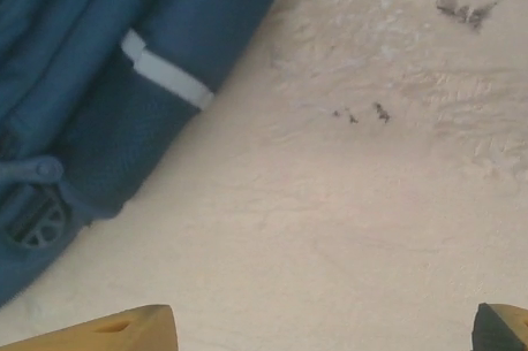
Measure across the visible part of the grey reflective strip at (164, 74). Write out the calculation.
Actual size: about 4.9 cm
Endpoints: (122, 42), (206, 106)
Size in the image = sqrt((206 - 122)^2 + (106 - 42)^2) = 106 px
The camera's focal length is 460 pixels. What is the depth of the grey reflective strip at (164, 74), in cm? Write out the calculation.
Distance from the camera = focal length * actual size / size in the image = 460 * 4.9 / 106 = 21.3 cm
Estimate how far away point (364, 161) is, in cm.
24.5
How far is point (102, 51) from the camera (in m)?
0.213
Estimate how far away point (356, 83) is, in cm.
25.3
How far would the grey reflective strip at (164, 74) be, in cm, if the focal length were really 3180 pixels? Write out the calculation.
Distance from the camera = focal length * actual size / size in the image = 3180 * 4.9 / 106 = 147.0 cm
